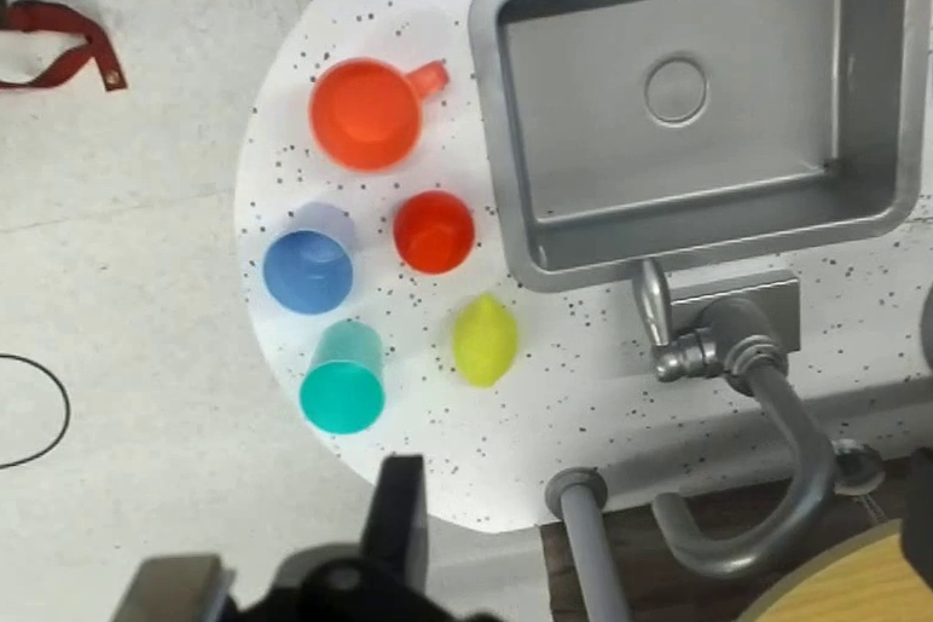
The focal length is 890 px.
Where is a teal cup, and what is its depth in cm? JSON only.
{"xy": [343, 380], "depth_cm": 48.7}
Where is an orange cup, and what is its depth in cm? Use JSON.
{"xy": [365, 102], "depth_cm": 45.0}
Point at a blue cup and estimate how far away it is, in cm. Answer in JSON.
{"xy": [306, 269], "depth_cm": 45.9}
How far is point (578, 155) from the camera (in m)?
0.57
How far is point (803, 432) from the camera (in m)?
0.43
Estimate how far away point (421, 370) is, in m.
0.56
